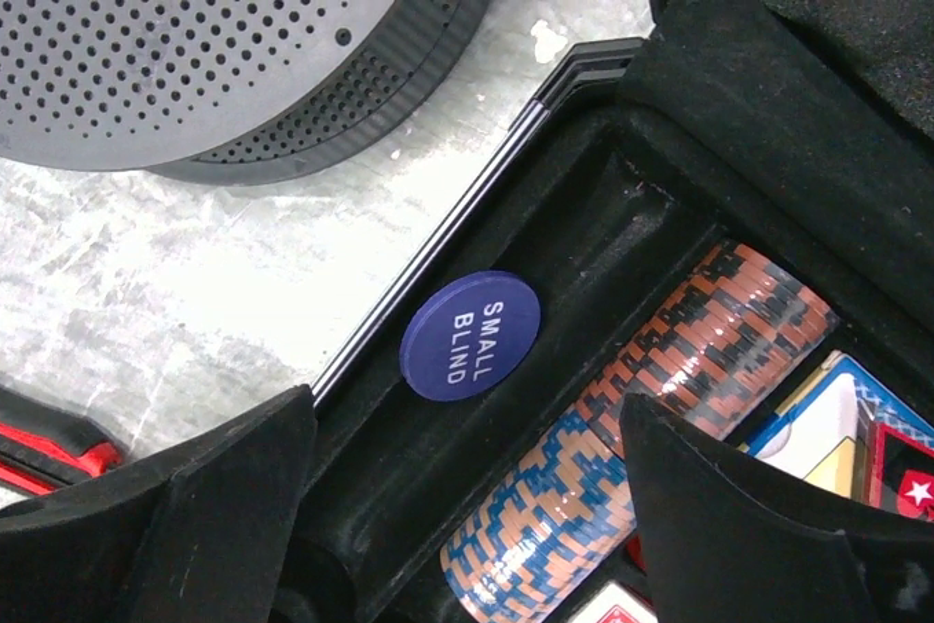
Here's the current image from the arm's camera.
How far forward of the tool tip is the blue round button at (469,334), along the tool axis?
3 centimetres
Is the arm lined up on the blue round button at (469,334), give or take 2.8 centimetres? Reply YES or NO.
YES
